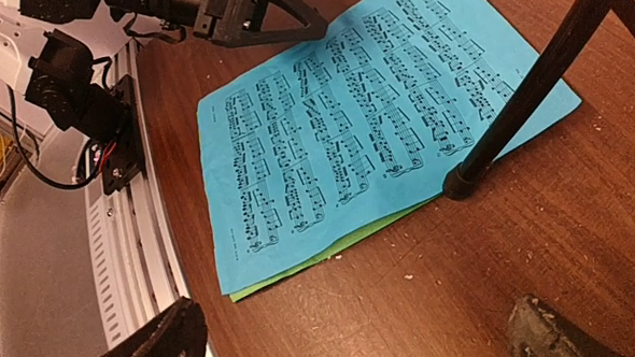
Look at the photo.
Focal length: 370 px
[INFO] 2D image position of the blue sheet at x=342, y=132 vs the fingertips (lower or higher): higher
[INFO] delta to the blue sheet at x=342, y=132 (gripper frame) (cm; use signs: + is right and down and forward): [-0.8, 3.0, 19.6]
